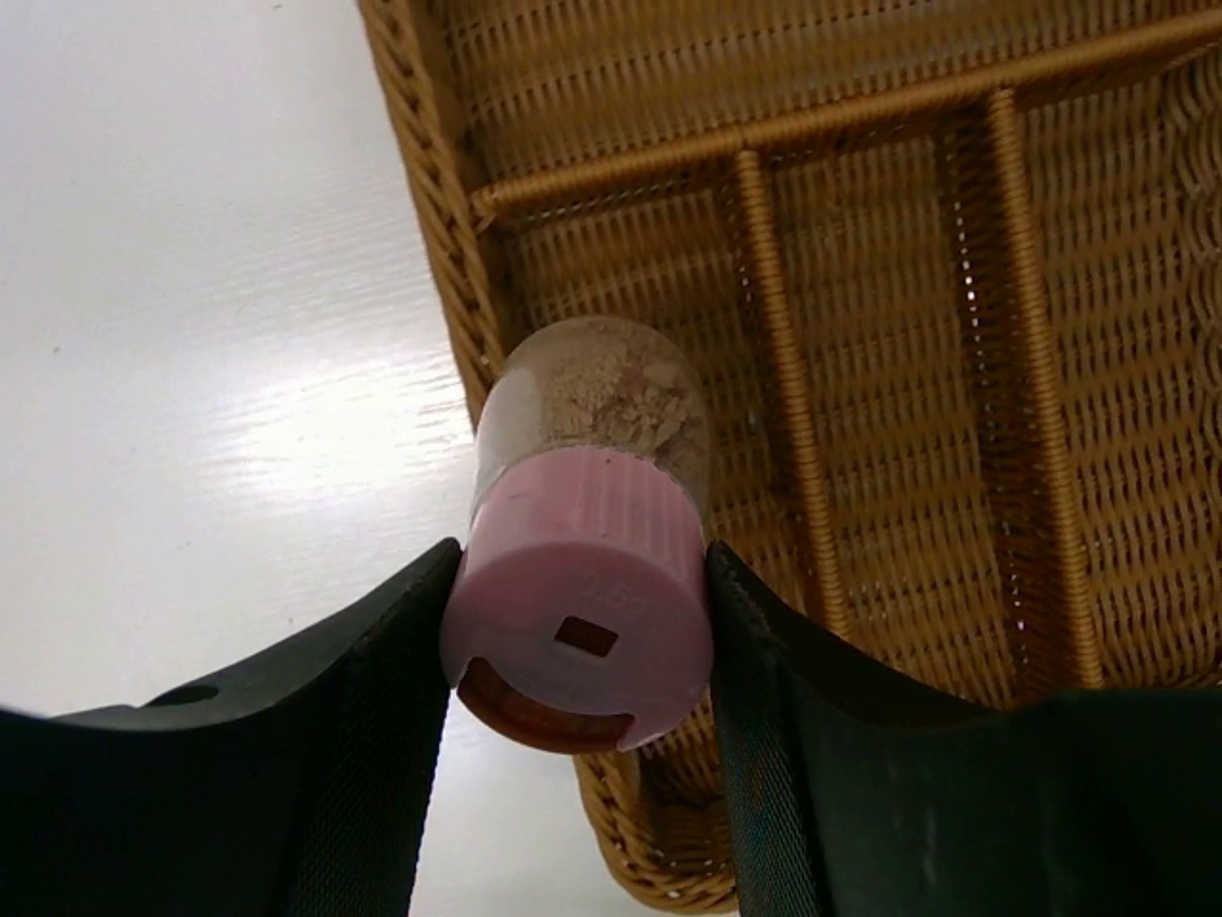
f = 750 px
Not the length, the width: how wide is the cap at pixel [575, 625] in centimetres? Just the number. 4.1
